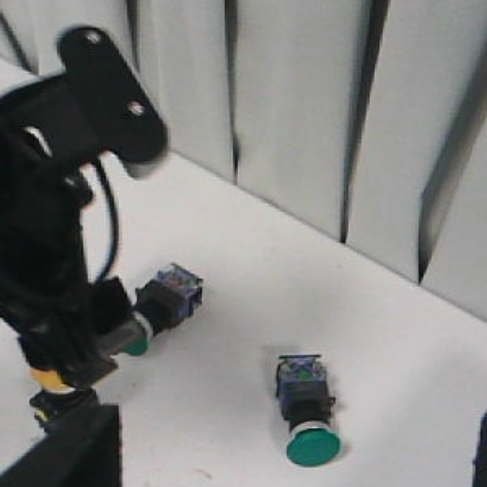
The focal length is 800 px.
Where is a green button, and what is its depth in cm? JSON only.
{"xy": [316, 445], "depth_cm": 55.1}
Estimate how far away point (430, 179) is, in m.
0.603
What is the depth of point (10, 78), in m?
0.822
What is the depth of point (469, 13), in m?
0.486
